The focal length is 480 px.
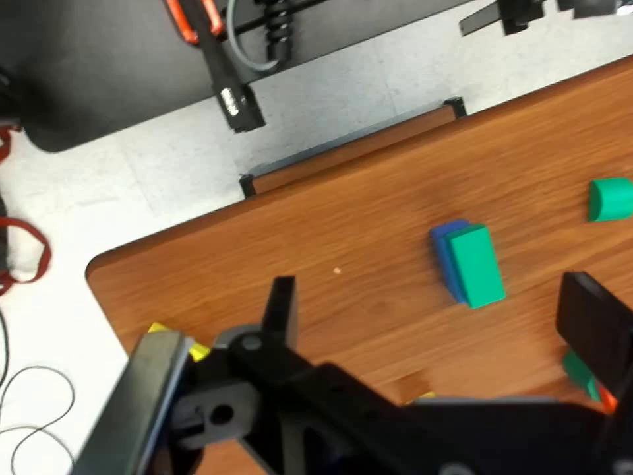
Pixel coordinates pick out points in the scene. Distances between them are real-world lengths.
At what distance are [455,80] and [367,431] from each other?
1159 millimetres

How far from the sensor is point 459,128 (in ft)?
1.243

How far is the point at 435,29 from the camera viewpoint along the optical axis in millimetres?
1083

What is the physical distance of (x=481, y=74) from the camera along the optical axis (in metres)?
1.118

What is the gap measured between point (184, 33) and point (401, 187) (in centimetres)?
19.7

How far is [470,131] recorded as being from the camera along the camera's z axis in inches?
14.84

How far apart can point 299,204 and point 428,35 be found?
0.868 m

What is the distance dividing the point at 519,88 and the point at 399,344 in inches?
37.06

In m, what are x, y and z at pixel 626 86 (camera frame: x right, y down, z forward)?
(0.247, -0.120, 0.372)

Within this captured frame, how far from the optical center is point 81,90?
0.387 metres

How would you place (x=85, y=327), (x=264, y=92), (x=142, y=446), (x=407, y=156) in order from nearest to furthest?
1. (x=142, y=446)
2. (x=407, y=156)
3. (x=264, y=92)
4. (x=85, y=327)

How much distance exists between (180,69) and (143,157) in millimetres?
803

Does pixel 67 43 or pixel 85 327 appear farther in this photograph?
pixel 85 327

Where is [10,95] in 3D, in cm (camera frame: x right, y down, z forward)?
(-20.3, -9.5, 33.7)

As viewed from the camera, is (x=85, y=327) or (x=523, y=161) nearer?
(x=523, y=161)

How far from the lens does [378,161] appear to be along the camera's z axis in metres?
0.378

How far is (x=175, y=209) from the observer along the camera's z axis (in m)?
1.170

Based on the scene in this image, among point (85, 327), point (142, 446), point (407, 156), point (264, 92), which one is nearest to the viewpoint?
point (142, 446)

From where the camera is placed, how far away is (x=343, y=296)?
404mm

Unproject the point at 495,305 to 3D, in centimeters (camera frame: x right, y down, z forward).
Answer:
(15.8, 5.9, 41.6)

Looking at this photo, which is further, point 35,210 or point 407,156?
point 35,210

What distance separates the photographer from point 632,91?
373mm

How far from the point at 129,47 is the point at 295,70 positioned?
75.6 centimetres
